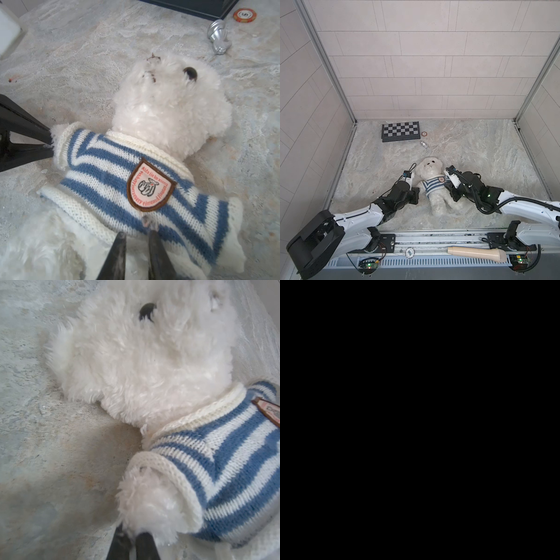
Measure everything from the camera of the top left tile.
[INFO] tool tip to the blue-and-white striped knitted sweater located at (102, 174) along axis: 1.7in.
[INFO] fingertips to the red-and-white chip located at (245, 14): 16.5in.
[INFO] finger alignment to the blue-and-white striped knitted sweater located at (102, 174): Left 0.9in, then up 0.6in.
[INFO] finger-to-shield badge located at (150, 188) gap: 1.4in.
